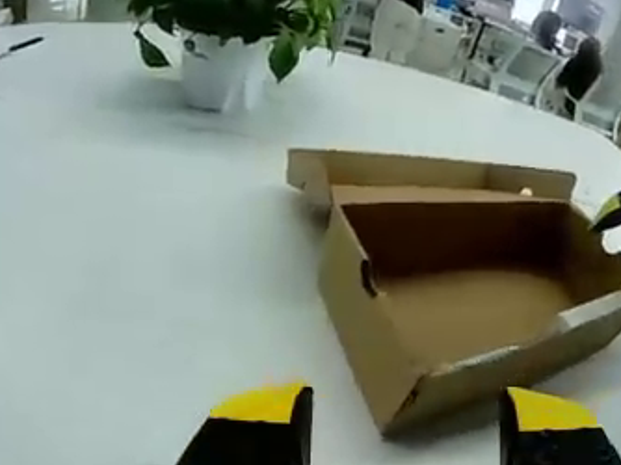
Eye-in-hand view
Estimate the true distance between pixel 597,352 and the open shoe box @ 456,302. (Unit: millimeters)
About 173 mm
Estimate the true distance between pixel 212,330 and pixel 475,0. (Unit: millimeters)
About 3459 mm
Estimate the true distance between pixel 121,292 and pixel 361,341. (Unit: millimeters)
About 206 mm
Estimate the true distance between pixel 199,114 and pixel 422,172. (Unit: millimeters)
About 355 mm
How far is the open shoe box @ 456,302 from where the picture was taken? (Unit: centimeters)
About 35.5 cm
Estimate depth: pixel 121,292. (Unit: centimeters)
About 31.0 cm
